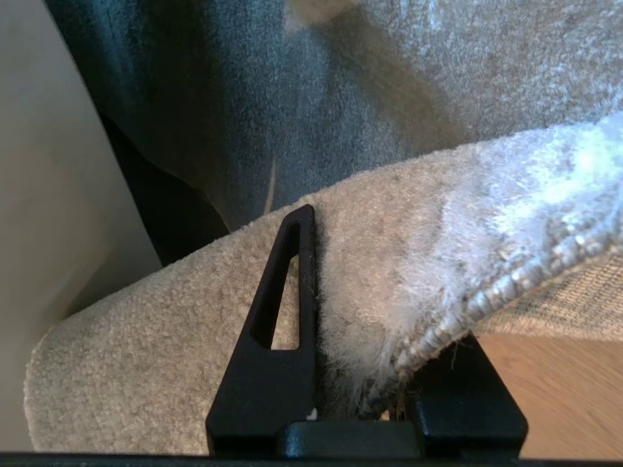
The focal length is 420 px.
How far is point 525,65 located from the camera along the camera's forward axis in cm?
20.8

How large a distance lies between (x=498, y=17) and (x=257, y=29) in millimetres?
175

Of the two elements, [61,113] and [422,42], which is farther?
[422,42]

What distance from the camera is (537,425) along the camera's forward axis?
1.319 ft

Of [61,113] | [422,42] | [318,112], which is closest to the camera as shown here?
[61,113]

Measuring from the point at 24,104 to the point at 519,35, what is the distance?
0.220 meters

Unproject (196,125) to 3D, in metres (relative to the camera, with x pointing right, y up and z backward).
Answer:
(-0.125, 0.119, -0.457)

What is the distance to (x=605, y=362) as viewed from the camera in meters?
0.283

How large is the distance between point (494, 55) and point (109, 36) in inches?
16.14

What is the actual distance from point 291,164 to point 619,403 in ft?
1.074

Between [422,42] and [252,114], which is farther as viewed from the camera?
[252,114]

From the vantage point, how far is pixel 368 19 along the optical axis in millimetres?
246

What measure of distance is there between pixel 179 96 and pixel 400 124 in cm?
26.5

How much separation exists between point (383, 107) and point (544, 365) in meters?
0.244

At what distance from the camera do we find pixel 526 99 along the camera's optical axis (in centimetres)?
21.7

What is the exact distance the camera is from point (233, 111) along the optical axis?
1.309 ft

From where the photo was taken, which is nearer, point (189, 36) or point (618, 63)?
point (618, 63)

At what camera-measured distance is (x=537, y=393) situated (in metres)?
0.365

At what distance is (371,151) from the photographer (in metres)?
0.309

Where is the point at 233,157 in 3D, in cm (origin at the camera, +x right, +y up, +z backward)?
(-8.3, 8.2, -44.8)

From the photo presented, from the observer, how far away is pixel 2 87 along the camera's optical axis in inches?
5.60

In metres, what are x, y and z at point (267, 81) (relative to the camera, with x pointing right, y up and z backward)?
(-0.035, 0.125, -0.339)

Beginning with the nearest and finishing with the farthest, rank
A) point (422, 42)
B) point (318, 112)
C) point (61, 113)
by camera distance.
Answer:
1. point (61, 113)
2. point (422, 42)
3. point (318, 112)
